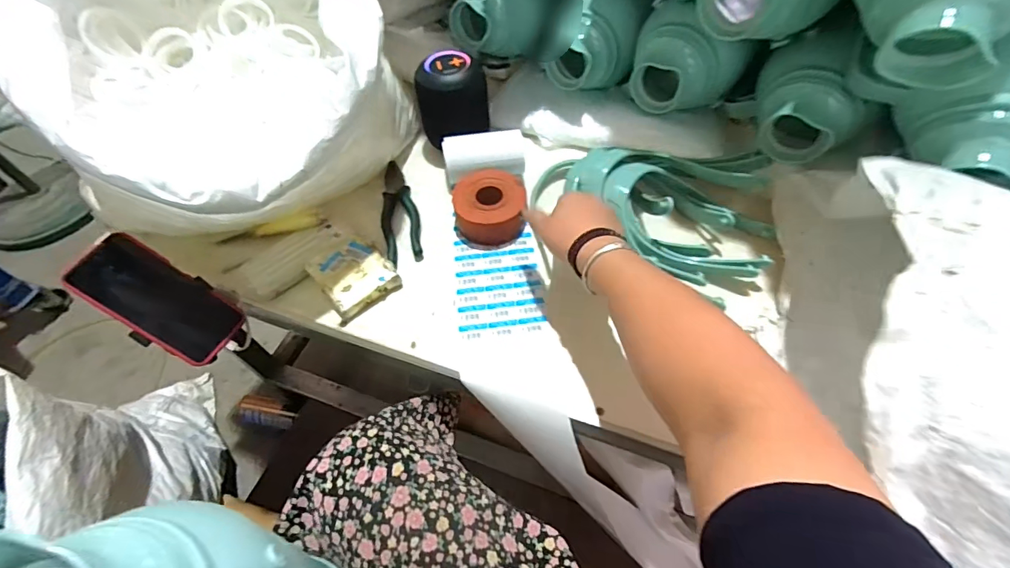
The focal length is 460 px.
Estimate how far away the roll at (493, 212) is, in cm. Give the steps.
Opposite edges: (488, 168), (488, 246)
Physical size across the line of sight ≈ 10.6 cm
Apparent size = 246 − 168 = 78 px
Depth = focal length × physical size / apparent size = 460 × 10.6 / 78 = 62.5 cm
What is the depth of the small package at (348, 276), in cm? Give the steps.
Opposite edges: (333, 307), (395, 267)
Physical size across the line of sight ≈ 9.5 cm
Apparent size = √((395 − 333)² + (307 − 267)²) = 74 px
Depth = focal length × physical size / apparent size = 460 × 9.5 / 74 = 59.1 cm
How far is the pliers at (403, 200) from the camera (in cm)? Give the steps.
Opposite edges: (388, 163), (396, 267)
Physical size across the line of sight ≈ 15.0 cm
Apparent size = √((396 − 388)² + (267 − 163)²) = 104 px
Depth = focal length × physical size / apparent size = 460 × 15.0 / 104 = 66.3 cm
